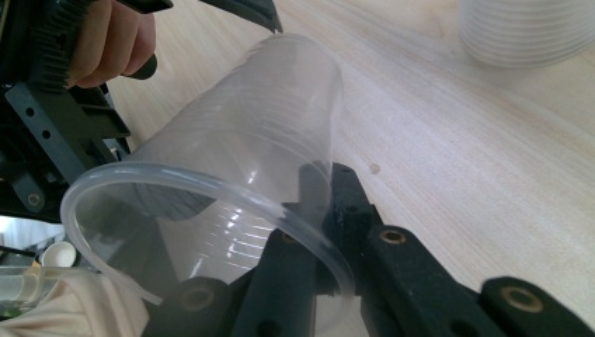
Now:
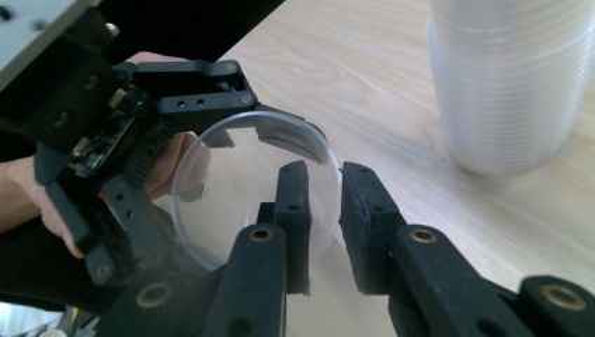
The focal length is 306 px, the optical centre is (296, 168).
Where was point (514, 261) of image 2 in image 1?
[522, 164]
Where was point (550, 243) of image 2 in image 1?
[568, 143]
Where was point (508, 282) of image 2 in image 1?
[513, 186]
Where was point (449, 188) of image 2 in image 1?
[457, 85]
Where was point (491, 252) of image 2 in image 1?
[498, 154]
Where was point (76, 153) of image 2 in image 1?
out of view
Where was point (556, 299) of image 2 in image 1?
on the gripper
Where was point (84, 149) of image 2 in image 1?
out of view
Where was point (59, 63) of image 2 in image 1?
out of view
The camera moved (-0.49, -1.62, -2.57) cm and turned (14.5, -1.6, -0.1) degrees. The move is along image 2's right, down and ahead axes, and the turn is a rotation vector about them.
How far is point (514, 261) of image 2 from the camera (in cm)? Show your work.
Match in image 1: (522, 164)
Lens distortion: small
Without the rotation = (522, 164) rotated by (-14.5, 1.6, 0.1) degrees = (543, 244)
Parallax in x = 543 − 514 = 29 px
Pixels from centre = 543 − 296 = 247 px
Depth = (focal length × move right − pixels from centre × move ahead) ÷ parallax = (306 × (-0.49) − 247 × (-2.57)) ÷ 29 = (-149.94 − (-634.79)) ÷ 29 = 484.85 ÷ 29 = 16.7 cm
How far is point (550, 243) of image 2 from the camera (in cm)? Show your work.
Match in image 1: (568, 143)
Lens distortion: small
Without the rotation = (568, 143) rotated by (-14.5, 1.6, 0.1) degrees = (587, 222)
Parallax in x = 587 − 550 = 37 px
Pixels from centre = 587 − 296 = 291 px
Depth = (focal length × move right − pixels from centre × move ahead) ÷ parallax = (306 × (-0.49) − 291 × (-2.57)) ÷ 37 = (-149.94 − (-747.87)) ÷ 37 = 597.93 ÷ 37 = 16.2 cm
